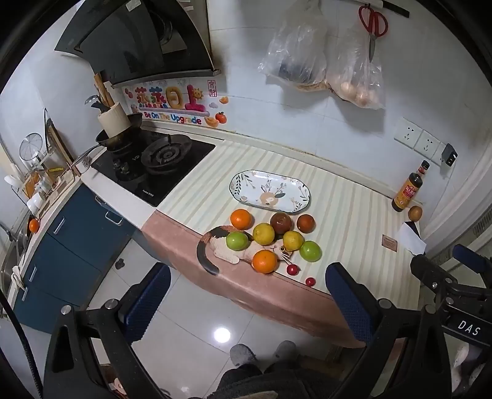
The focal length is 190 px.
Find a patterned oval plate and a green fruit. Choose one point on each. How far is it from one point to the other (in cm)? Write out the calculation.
Patterned oval plate: pixel (260, 189), depth ≈ 66.7 cm
Green fruit: pixel (310, 251), depth ≈ 48.3 cm
Difference across the image ≈ 22.2 cm
Depth difference = 66.7 - 48.3 = 18.4 cm
Distance = √(difference across the image² + depth difference²) = √(22.2² + 18.4²) = 28.8 cm
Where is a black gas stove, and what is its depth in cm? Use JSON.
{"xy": [147, 165], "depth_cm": 71.5}
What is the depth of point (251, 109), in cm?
68.9
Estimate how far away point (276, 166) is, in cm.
74.6
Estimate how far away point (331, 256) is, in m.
0.52
